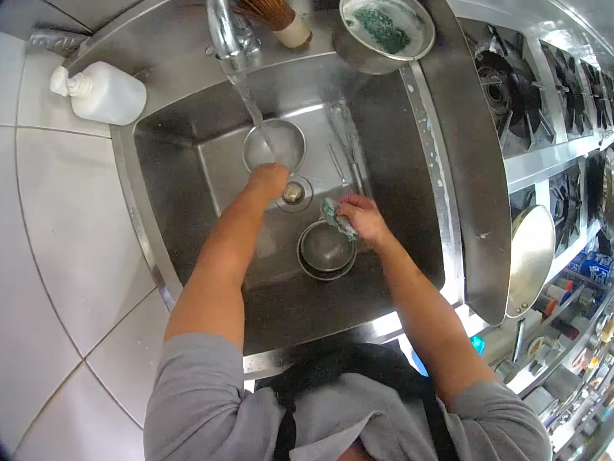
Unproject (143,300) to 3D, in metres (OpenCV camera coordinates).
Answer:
(-0.287, 0.124, 0.357)

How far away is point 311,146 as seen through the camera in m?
0.755

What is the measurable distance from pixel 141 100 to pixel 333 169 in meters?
0.574

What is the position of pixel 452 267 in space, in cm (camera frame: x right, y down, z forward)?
(31.1, 8.2, 46.5)

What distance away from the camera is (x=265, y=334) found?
1.855ft

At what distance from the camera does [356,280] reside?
0.670 metres

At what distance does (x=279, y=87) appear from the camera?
712 millimetres

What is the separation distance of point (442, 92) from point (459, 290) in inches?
16.81

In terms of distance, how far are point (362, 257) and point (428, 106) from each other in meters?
0.466

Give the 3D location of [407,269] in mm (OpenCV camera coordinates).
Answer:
(176, 69, 411)

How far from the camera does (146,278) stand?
1.249 feet

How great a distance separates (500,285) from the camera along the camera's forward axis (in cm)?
33.6

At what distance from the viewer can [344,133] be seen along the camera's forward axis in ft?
2.381

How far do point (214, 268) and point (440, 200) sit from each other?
0.415 meters

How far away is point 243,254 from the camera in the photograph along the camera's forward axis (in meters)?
0.381

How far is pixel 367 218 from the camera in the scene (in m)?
0.453
